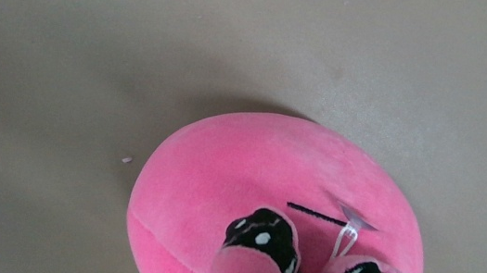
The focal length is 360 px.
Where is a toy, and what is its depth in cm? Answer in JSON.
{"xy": [276, 180], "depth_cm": 17.3}
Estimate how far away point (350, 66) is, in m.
0.272
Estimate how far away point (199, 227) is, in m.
0.167
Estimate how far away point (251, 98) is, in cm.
27.2
